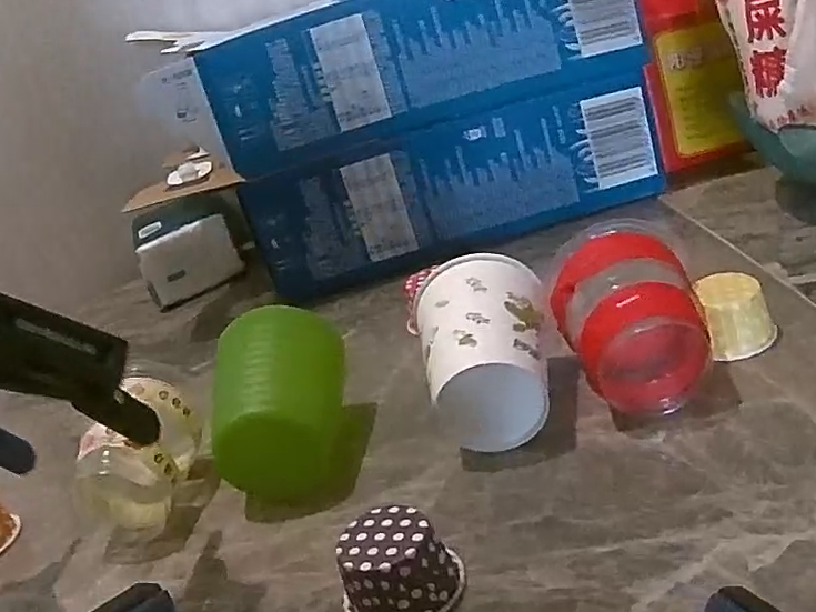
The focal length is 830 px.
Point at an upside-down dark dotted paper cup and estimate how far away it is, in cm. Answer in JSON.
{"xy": [396, 568], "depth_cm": 29.4}
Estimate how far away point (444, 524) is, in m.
0.35
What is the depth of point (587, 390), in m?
0.41
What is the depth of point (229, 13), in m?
0.74
